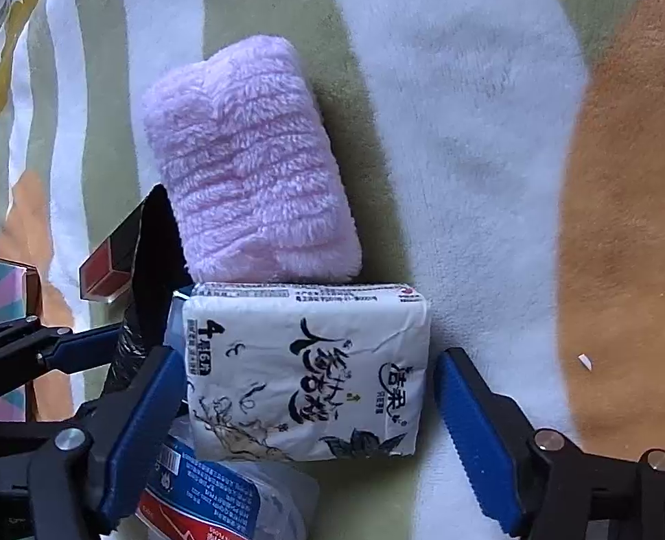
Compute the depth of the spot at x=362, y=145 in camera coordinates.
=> Approx. 129 mm
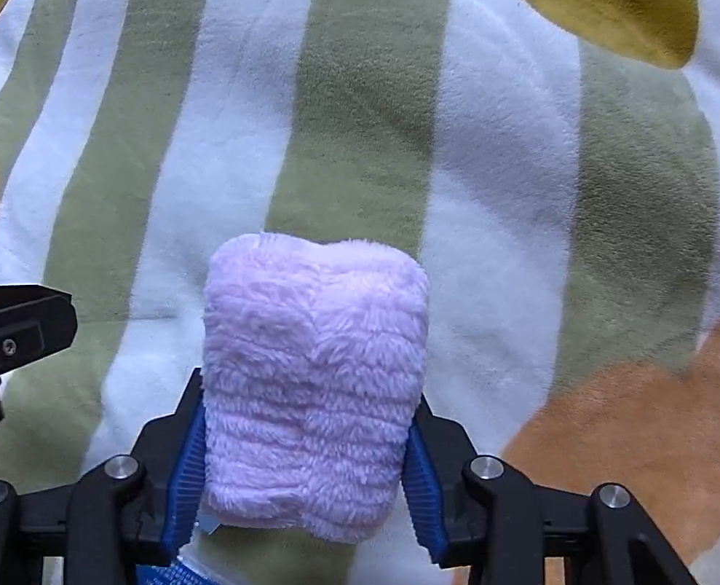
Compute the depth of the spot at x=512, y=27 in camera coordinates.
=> Approx. 180 mm
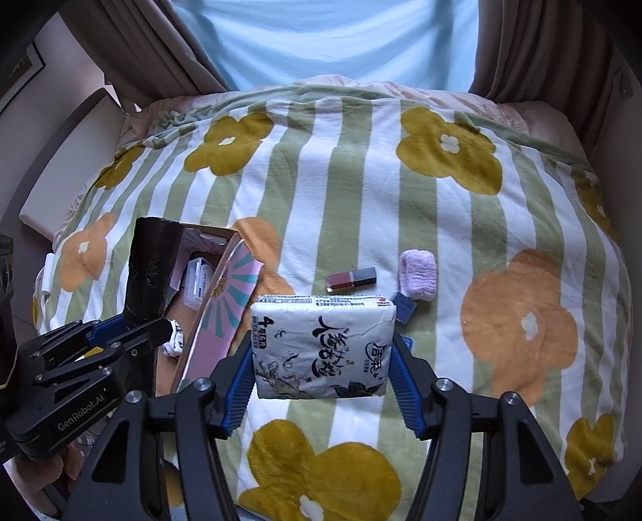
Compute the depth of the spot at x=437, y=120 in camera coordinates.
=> Approx. 454 mm
